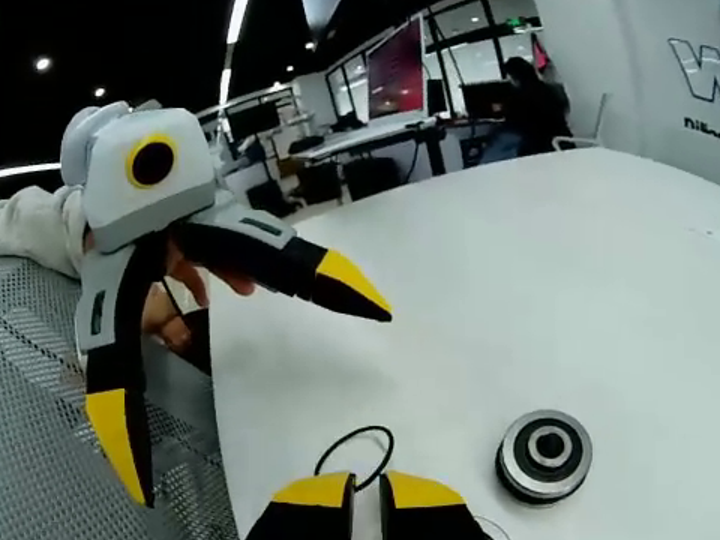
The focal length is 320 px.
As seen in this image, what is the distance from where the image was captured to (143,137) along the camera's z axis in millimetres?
117

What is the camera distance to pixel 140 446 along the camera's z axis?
0.086 m

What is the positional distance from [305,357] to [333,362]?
0.024 m

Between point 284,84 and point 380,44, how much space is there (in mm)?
4285

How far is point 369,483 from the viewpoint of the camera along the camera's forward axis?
122 mm

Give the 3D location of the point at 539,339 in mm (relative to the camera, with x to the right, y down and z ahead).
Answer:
(115, 41, 176)

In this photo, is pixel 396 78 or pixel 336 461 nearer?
pixel 336 461

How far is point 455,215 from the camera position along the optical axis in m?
0.393

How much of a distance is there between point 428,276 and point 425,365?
0.347 feet

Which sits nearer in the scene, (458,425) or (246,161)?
(458,425)

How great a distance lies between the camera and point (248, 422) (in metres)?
0.171

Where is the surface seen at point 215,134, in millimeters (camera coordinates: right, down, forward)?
(-2076, -2033, 3979)

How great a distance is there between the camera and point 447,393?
6.27 inches

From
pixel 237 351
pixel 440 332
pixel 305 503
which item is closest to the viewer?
pixel 305 503

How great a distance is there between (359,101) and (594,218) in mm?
4461

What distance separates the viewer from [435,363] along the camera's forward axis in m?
0.182

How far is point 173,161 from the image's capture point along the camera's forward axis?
0.443 feet

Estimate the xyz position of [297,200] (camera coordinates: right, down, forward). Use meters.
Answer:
(-0.691, -0.790, 3.451)

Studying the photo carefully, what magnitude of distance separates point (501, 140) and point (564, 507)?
2112mm

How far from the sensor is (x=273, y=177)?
3371 mm

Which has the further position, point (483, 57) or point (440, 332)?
point (483, 57)

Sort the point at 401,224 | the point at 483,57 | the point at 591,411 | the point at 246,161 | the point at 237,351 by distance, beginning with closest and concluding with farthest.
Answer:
the point at 591,411 → the point at 237,351 → the point at 401,224 → the point at 483,57 → the point at 246,161

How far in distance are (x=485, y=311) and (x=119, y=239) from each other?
235mm
